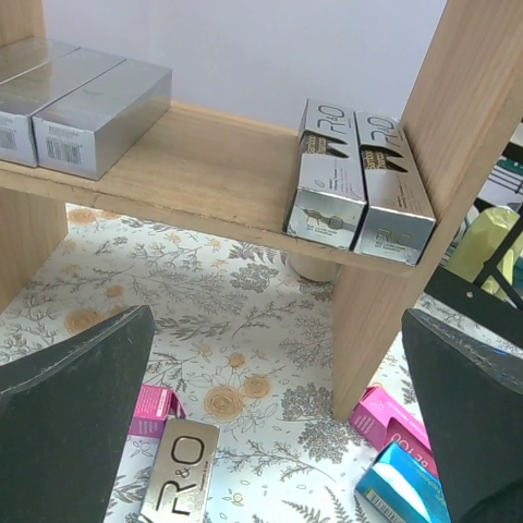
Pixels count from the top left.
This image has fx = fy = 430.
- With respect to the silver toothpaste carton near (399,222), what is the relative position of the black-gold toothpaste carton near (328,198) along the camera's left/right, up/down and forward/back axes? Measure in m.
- left: 0.047m, then up: 0.015m, then back: 0.003m
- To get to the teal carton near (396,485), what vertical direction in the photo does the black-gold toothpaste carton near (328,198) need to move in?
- down
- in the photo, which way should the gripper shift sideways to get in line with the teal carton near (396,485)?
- right
